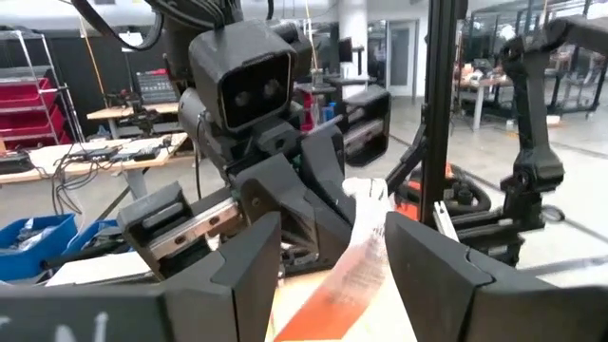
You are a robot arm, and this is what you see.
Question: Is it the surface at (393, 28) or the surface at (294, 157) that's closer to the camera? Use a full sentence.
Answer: In the comparison between the surface at (393, 28) and the surface at (294, 157), the closer to the camera is the surface at (294, 157).

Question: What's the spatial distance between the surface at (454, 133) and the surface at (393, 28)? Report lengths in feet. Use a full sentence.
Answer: In the real scene, the surface at (454, 133) and the surface at (393, 28) are separated by 6.2ft, point to point.

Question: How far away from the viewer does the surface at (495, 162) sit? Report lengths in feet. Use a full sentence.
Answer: The surface at (495, 162) sits 10.9ft from the camera.

